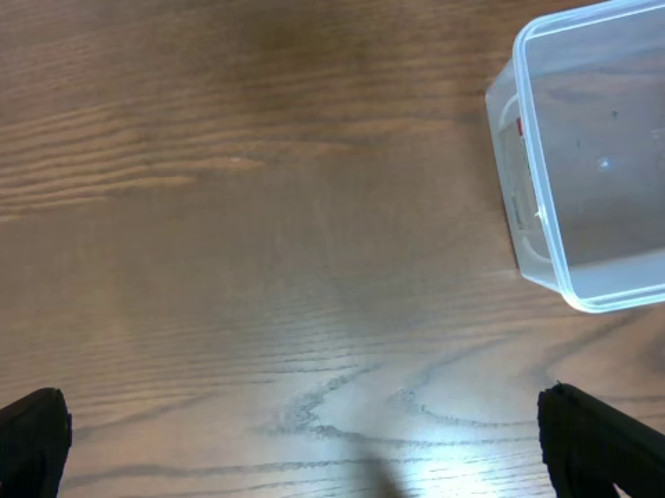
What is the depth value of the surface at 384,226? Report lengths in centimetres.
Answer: 37.7 cm
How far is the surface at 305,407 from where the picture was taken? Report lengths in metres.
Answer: 0.380 m
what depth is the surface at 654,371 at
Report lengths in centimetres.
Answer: 37.7 cm
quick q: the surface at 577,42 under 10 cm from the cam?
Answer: no
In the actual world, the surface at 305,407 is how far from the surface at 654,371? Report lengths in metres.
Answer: 0.292 m
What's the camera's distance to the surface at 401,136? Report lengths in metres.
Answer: 0.376 m
